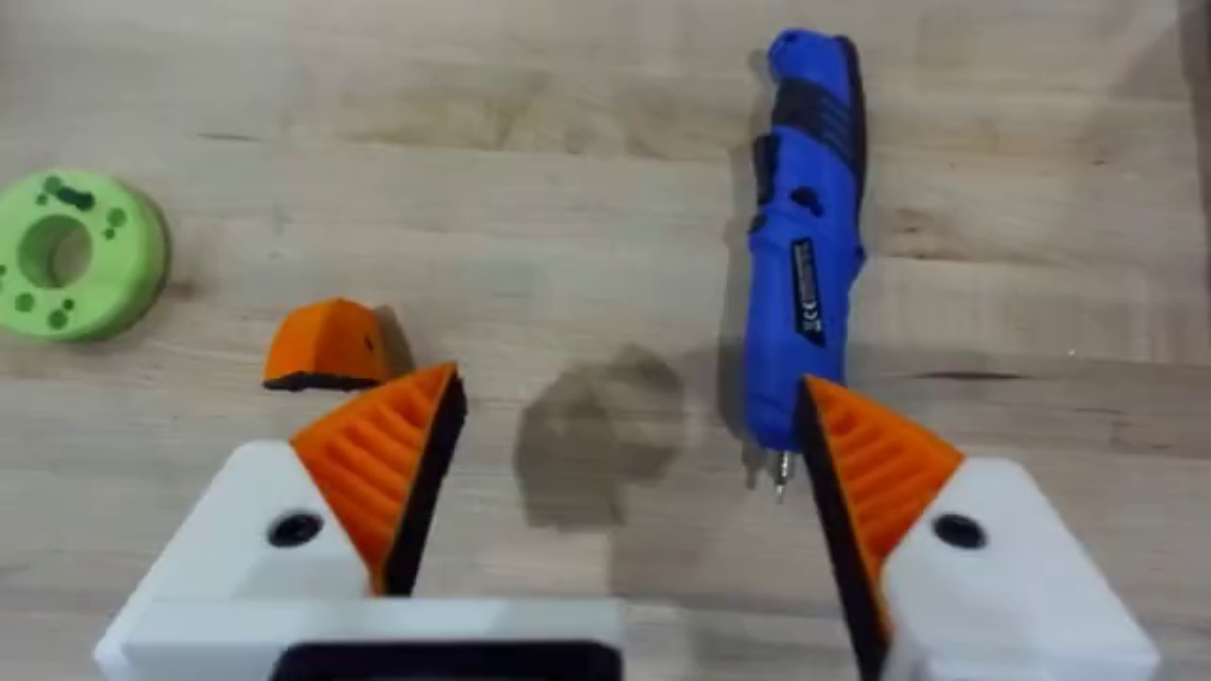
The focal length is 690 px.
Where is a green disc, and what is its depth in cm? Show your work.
Location: (82, 233)
Opposite edges: (83, 173), (83, 337)
Size in the image = 337 - 173 = 164 px
Physical size ≈ 8.4 cm
Distance = focal length × physical size / size in the image = 690 × 8.4 / 164 = 35.3 cm
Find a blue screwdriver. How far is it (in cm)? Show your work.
Location: (808, 157)
Opposite edges: (752, 263), (859, 268)
Size in the image = √((859 - 752)² + (268 - 263)²) = 107 px
Physical size ≈ 5.1 cm
Distance = focal length × physical size / size in the image = 690 × 5.1 / 107 = 32.9 cm
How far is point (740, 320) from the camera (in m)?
0.355
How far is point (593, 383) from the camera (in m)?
0.353
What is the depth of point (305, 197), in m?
0.368
